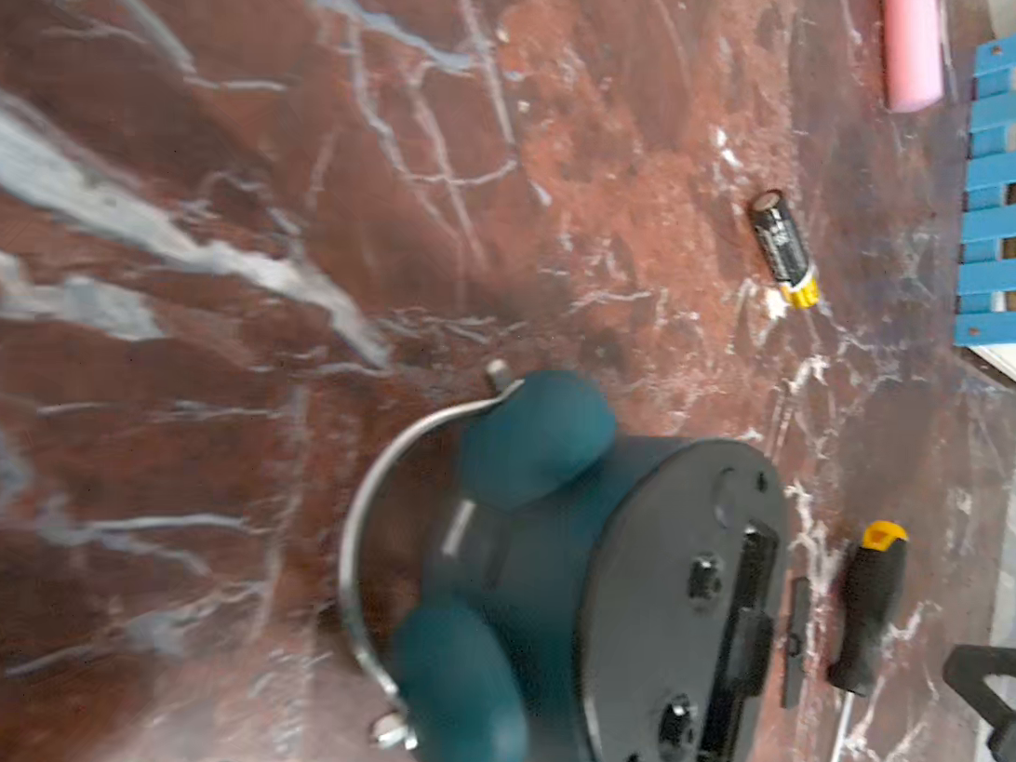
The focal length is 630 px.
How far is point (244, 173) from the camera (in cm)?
11.7
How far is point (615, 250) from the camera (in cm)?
19.2
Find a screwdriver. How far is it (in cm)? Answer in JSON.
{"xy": [878, 566], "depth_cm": 32.9}
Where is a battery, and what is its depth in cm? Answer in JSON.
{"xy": [773, 225], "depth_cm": 24.2}
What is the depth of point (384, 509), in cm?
14.2
